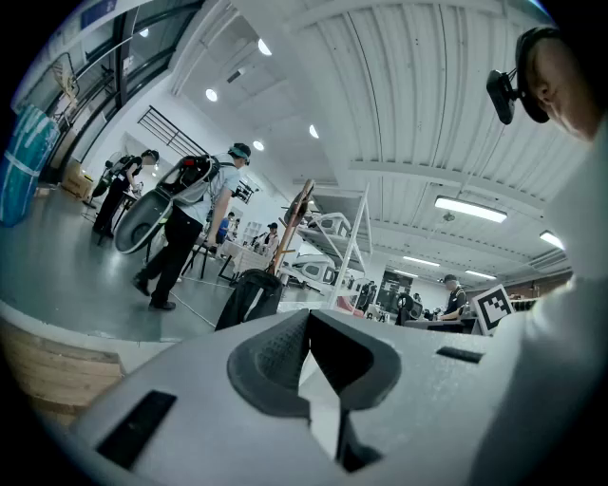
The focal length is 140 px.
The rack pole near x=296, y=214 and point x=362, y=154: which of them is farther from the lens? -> point x=362, y=154
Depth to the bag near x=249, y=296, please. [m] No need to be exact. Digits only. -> 0.78
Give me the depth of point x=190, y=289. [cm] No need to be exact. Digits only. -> 148
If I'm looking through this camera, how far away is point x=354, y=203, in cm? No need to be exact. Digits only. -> 136
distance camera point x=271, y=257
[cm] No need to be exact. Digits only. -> 314
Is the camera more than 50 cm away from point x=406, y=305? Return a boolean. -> true
